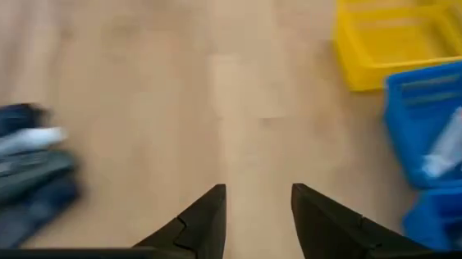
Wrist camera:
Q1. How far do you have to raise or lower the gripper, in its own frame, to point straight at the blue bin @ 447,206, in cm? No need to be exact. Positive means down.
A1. 6

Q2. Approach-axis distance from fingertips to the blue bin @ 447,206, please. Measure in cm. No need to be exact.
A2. 9

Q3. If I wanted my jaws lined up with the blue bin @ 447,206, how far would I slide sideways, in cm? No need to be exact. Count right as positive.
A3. 16

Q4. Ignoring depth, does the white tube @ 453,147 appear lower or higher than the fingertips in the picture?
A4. higher

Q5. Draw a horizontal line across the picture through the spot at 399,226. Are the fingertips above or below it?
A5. above

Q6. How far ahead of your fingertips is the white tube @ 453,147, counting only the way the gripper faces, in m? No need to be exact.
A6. 0.15

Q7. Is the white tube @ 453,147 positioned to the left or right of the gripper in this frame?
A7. right

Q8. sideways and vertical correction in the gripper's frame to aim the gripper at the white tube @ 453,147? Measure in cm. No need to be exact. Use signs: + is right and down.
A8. 21, 3

